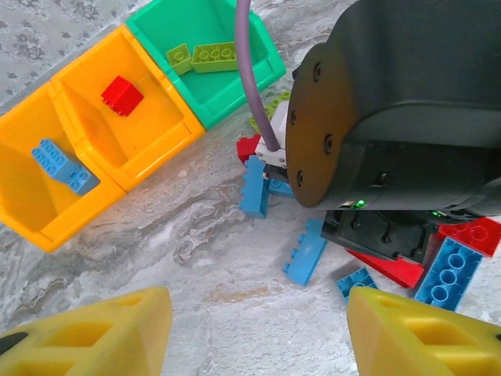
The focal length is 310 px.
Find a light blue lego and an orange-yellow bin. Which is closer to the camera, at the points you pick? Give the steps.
Light blue lego: pixel (300, 270), depth ≈ 28.6 cm
Orange-yellow bin: pixel (129, 146), depth ≈ 42.0 cm
Compare the depths: 28.6 < 42.0
Answer: light blue lego
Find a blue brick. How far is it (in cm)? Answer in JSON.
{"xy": [448, 278], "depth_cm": 26.5}
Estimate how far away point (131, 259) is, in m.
0.368
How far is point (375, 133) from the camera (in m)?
0.083
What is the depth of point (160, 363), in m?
0.086
